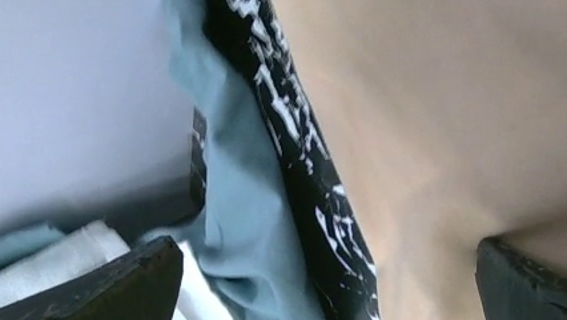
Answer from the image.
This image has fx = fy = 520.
Q1. By how much should the gripper move forward to bring its tips level with the beige cloth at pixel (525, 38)?
A1. 1.2 centimetres.

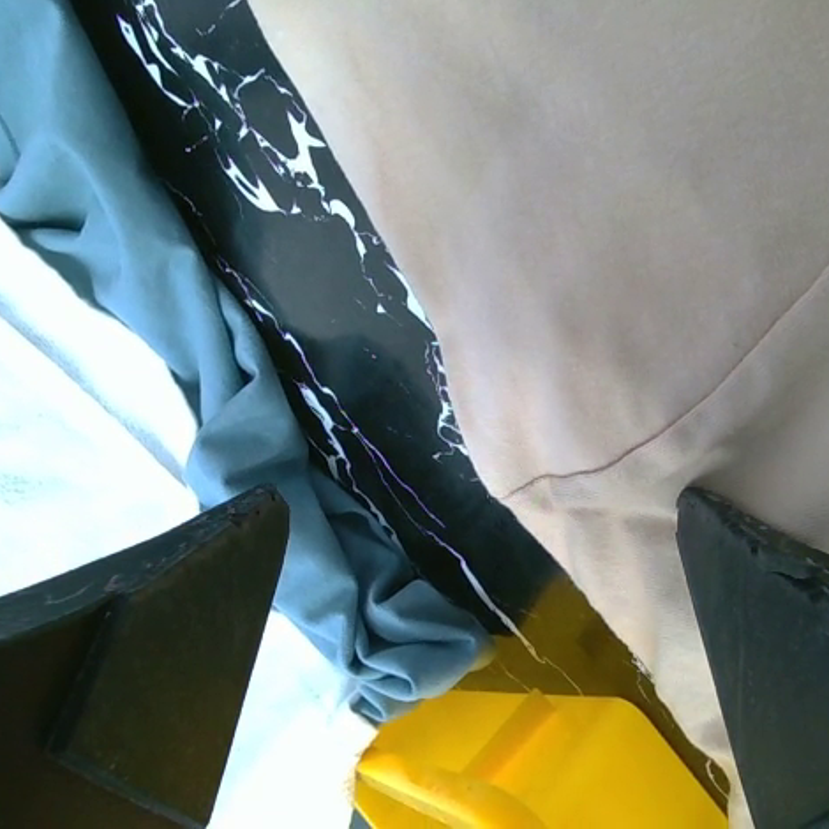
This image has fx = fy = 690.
Q2. By how much should the gripper move forward to bring its tips level with the beige cloth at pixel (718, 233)?
A2. 1.2 centimetres.

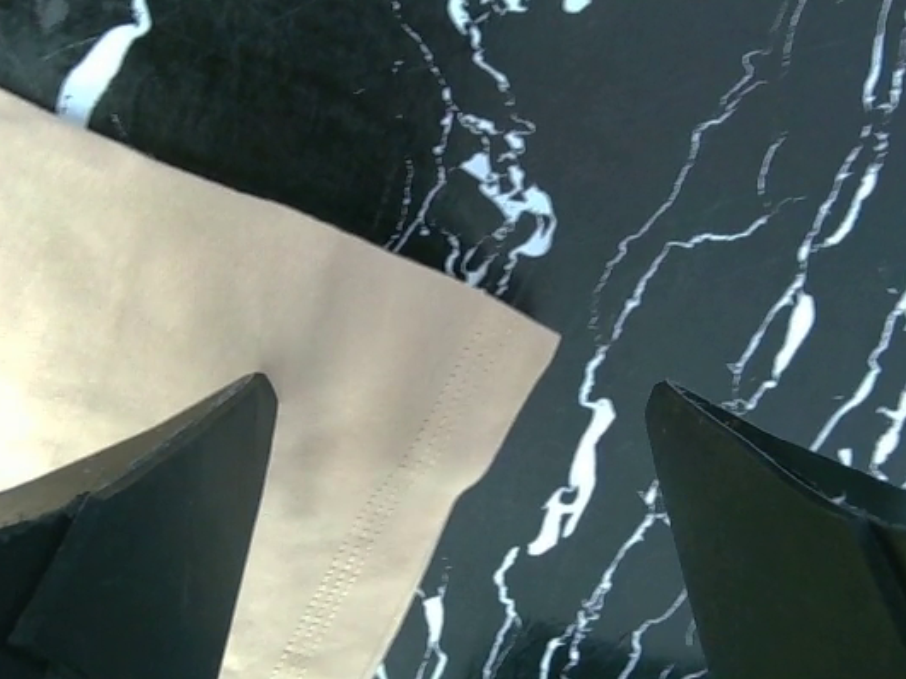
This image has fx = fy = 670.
Q3. By how much should the gripper move forward to bring its tips level with the beige cloth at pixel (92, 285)?
A3. 0.9 centimetres.

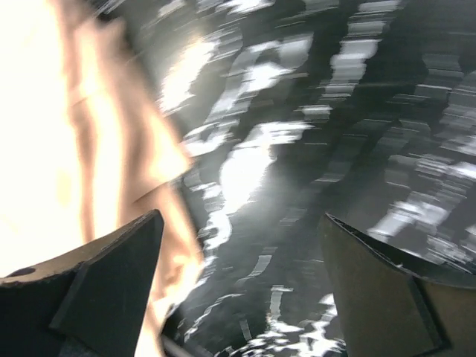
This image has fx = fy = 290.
Q4. By how much should the gripper move forward to bring its tips level with the beige cloth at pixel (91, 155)?
A4. 6.7 centimetres.

